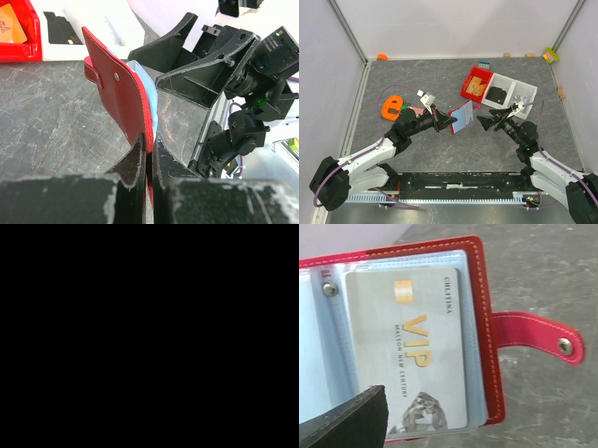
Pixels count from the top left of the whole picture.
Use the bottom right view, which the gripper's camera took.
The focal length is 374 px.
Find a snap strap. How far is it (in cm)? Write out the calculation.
Location: (537, 333)
Opposite edges: (494, 325), (585, 347)
Apparent span = √((585 − 494)² + (347 − 325)²) = 94 px
True span ≈ 5.0 cm
Depth = focal length × true span ÷ apparent span = 374 × 5.0 ÷ 94 = 19.9 cm
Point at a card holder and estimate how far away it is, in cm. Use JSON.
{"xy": [483, 314], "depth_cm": 19.4}
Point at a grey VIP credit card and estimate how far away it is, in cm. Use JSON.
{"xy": [414, 345], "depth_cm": 19.0}
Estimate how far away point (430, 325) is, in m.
0.189
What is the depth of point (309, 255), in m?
0.744
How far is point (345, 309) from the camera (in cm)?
18.3
